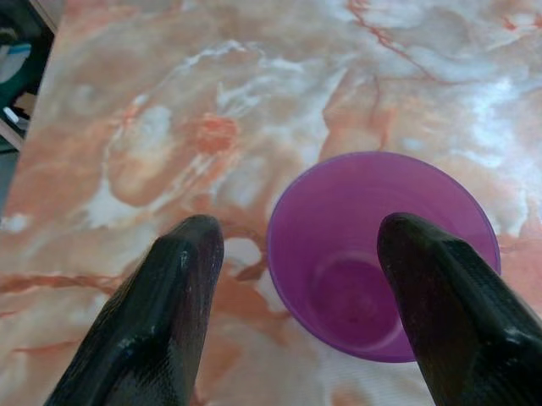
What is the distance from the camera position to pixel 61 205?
0.806ft

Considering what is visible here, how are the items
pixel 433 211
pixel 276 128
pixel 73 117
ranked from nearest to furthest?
pixel 433 211 < pixel 276 128 < pixel 73 117

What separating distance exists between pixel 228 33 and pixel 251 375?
0.29 metres

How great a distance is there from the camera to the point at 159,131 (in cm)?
26.6

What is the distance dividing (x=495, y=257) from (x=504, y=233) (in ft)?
0.29

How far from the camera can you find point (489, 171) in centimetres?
20.7

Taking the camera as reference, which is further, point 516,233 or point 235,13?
point 235,13

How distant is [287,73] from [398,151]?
0.12 meters

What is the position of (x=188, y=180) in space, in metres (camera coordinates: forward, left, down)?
(0.236, 0.056, -0.016)

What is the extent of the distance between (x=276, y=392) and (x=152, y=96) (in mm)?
246

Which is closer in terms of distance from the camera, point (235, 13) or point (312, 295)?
point (312, 295)

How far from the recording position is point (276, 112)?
0.846ft

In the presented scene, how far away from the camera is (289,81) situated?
27.5 centimetres

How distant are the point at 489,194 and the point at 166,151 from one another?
0.21 metres

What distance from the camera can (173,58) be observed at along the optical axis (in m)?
0.32

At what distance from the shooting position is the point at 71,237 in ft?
0.75

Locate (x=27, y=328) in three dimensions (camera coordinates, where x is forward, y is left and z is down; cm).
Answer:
(20.0, 14.1, 7.2)

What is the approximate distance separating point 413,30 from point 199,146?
20.5cm

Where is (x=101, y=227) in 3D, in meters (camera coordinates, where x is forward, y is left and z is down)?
(0.228, 0.112, 0.015)

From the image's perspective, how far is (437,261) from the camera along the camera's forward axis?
71 millimetres

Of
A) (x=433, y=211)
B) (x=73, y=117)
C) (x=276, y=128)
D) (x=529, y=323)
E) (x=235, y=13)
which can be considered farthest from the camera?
(x=235, y=13)

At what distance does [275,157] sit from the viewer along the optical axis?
234 millimetres
